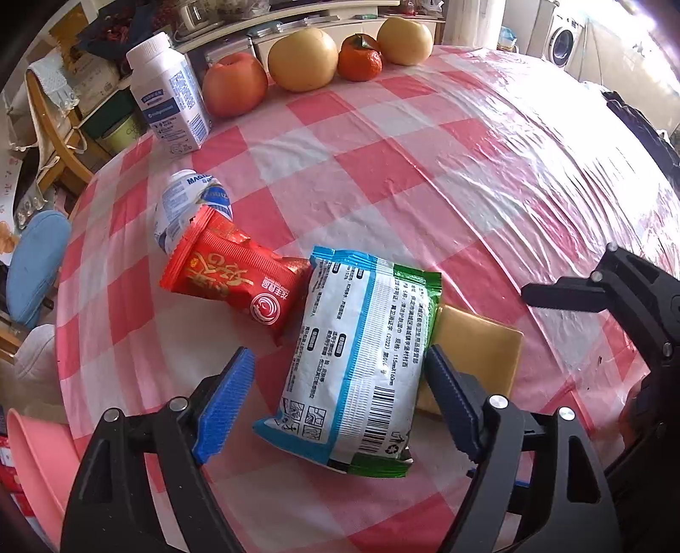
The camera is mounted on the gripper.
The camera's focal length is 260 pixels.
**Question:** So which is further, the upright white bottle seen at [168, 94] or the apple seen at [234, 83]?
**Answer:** the apple

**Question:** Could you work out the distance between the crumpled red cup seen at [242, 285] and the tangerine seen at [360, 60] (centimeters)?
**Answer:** about 27.5 centimetres

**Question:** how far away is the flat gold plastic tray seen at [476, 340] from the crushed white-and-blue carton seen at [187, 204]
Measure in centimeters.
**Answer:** about 19.0 centimetres

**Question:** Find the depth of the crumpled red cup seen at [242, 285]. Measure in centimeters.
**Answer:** about 12.0 centimetres

